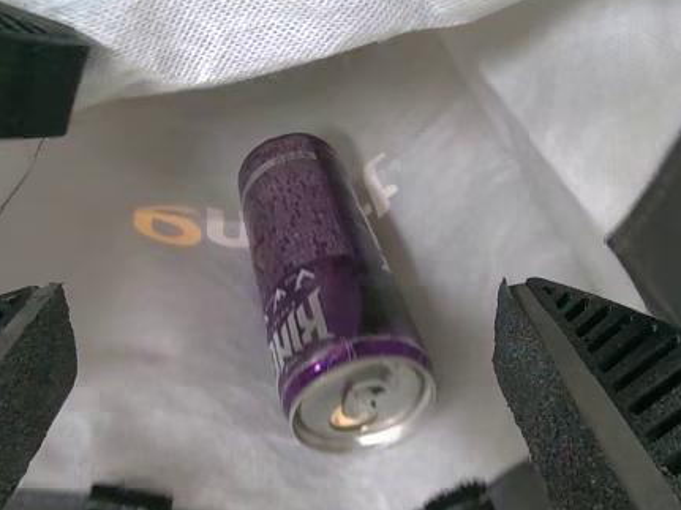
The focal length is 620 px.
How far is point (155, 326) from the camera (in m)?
0.257
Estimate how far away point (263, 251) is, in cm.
26.1
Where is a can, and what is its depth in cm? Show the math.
Location: (324, 277)
Edges: (260, 305), (392, 277)
Size in the image = sqrt((392 - 260)**2 + (305 - 277)**2) = 135 px
Real size ~ 5.2 cm
Depth = focal length * real size / size in the image = 620 * 5.2 / 135 = 23.9 cm
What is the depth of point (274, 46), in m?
0.144
